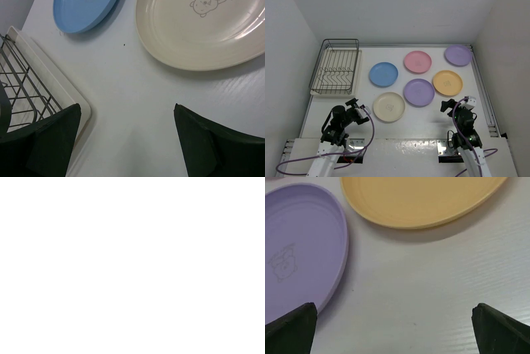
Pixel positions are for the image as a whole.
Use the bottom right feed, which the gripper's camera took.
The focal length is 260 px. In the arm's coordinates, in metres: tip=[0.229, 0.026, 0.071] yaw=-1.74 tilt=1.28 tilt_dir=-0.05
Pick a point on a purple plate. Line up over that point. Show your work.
Purple plate: at (277, 263)
Going straight down, the gripper lands at: (432, 333)
Error right in the image ≈ -0.187 m
Error up in the image ≈ 0.096 m
Image right, in the arm's axes = (cos(yaw), sin(yaw)) = (cos(-1.74), sin(-1.74)) = (-0.168, -0.986)
Image up, in the arm's axes = (-sin(yaw), cos(yaw)) = (0.986, -0.168)
Move = error right × image right + error up × image up = -0.187 × (-0.168, -0.986) + 0.096 × (0.986, -0.168) = (0.126, 0.168) m
New position = tip + move = (0.229, 0.026) + (0.126, 0.168) = (0.355, 0.194) m
Length of the move = √(0.126² + 0.168²) = 0.210 m
Lined up already (within 0.02 m)? 0.210 ≥ 0.02, so no
